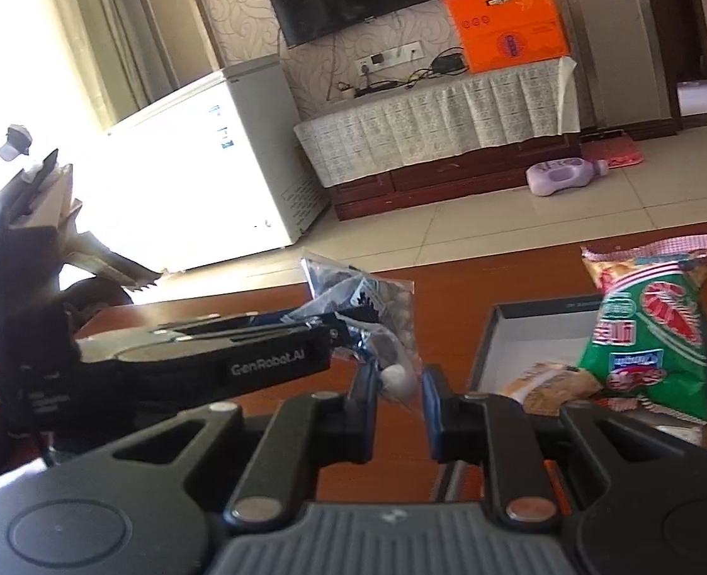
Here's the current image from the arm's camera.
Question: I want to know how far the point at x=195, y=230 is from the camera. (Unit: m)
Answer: around 2.26 m

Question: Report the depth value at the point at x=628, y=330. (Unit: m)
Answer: around 0.26 m

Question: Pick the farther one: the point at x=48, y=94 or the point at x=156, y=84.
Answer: the point at x=156, y=84

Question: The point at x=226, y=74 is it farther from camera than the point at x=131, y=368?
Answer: yes

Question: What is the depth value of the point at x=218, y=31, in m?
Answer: around 2.31 m

